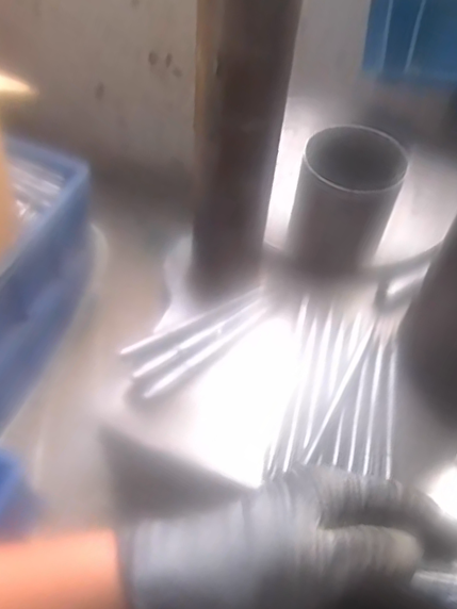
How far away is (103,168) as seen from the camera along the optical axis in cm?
125.1

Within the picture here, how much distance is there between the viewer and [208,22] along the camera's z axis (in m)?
0.371

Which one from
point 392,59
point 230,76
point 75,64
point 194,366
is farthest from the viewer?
point 75,64

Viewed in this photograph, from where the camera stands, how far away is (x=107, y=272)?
1391 mm

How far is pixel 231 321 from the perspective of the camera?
51.5 cm

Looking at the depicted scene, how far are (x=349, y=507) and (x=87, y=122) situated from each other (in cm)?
107.1

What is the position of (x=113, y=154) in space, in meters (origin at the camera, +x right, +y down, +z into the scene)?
(-0.236, -0.303, 1.226)

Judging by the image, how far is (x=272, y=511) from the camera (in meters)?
0.280

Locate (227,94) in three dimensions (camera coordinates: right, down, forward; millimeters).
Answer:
(-1, -137, 400)

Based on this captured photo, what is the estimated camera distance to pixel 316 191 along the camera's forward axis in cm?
50.9

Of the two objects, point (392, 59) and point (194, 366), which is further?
point (392, 59)

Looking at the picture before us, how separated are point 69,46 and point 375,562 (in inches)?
42.91

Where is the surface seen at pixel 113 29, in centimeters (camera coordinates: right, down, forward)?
(-20.2, -47.8, 106.3)

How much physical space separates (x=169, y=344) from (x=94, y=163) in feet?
2.791

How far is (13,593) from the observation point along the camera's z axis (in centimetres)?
26.9

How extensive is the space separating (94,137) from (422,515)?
3.548ft

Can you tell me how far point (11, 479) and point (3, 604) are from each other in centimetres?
63.0

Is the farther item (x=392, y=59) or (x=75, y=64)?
(x=75, y=64)

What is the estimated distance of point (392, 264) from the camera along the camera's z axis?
563mm

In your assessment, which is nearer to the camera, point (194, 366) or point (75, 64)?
point (194, 366)

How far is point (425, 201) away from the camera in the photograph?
625 mm

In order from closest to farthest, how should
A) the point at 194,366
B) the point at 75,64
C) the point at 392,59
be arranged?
the point at 194,366 → the point at 392,59 → the point at 75,64

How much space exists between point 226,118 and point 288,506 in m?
0.265
